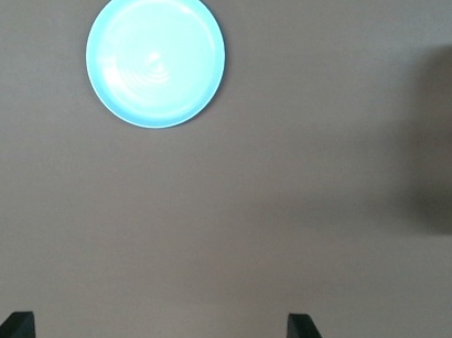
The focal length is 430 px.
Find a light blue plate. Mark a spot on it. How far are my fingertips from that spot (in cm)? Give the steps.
Where the fingertips would meet: pixel (160, 337), depth ~ 16.4 cm
Light blue plate: pixel (155, 53), depth ~ 57.5 cm
Forward = object depth - fingertip depth = 57.5 - 16.4 = 41.1 cm
Right of the fingertips ~ -3.2 cm
Down from the fingertips ~ -22.8 cm
Total distance = sqrt(forward**2 + right**2 + down**2) = sqrt(41.1**2 + (-3.2)**2 + (-22.8)**2) = 47.1 cm
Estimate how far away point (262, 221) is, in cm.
61.0
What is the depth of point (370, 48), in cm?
55.7
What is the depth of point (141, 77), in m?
0.582
